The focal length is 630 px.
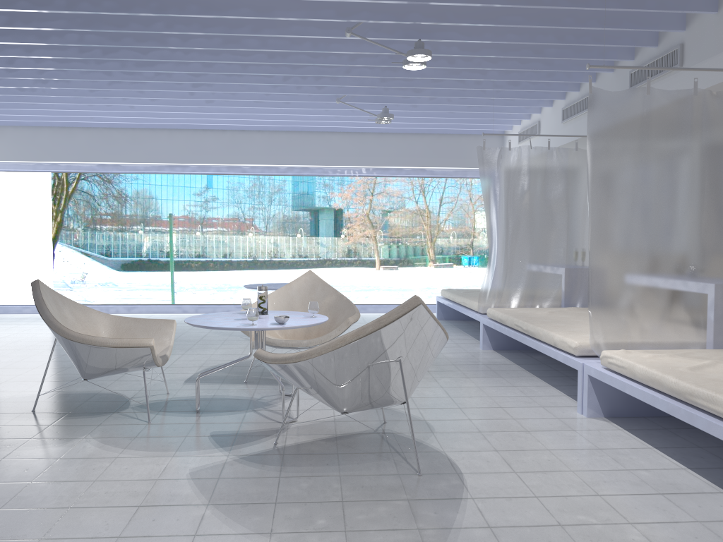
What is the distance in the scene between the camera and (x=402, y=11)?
4.18m

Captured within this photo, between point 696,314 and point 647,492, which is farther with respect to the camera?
point 696,314

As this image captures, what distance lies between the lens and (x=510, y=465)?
2.76 metres

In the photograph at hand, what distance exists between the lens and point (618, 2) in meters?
3.93

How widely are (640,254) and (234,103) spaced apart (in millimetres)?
4781

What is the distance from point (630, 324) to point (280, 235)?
7.22 meters

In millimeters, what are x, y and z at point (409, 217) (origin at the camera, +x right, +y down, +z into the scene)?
(795, -876, 10291)

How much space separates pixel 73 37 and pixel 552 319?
4205 millimetres

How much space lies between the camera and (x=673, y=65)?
4.44 meters

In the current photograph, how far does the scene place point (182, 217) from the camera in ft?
32.9

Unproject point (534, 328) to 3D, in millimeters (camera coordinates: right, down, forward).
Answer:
(1213, 403, 4383)

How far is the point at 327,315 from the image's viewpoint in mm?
4731

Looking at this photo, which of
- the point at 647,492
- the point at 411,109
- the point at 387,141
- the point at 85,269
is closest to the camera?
the point at 647,492

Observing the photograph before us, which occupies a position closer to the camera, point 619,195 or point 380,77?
point 619,195

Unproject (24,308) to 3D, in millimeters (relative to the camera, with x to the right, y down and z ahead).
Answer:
(-4487, 493, 8333)

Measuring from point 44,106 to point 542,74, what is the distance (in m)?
5.39

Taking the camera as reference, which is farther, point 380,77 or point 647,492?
point 380,77

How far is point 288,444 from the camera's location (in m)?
3.02

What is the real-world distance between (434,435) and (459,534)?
1089 millimetres

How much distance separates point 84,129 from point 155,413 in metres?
5.84

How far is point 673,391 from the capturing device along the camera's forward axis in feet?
8.89

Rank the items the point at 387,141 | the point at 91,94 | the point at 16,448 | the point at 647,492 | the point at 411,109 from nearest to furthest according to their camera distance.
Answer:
the point at 647,492, the point at 16,448, the point at 91,94, the point at 411,109, the point at 387,141

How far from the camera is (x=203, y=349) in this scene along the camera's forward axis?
566 cm
